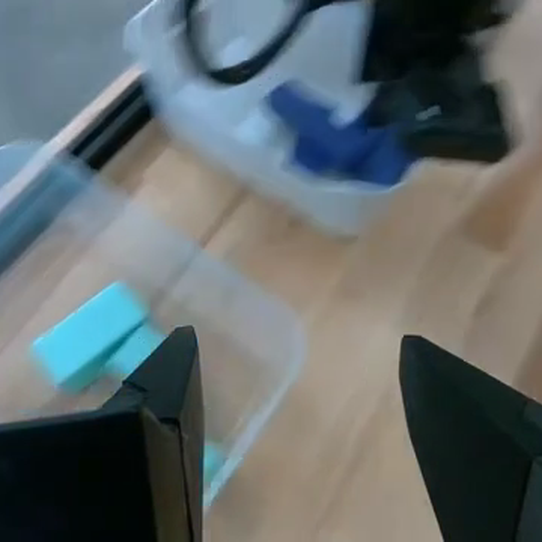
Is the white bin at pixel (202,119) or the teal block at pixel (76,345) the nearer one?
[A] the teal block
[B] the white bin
A
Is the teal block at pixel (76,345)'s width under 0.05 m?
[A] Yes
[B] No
A
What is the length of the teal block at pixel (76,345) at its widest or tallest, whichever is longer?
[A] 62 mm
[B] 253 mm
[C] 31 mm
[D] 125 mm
A
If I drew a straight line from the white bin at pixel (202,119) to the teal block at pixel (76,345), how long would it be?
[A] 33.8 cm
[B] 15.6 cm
B
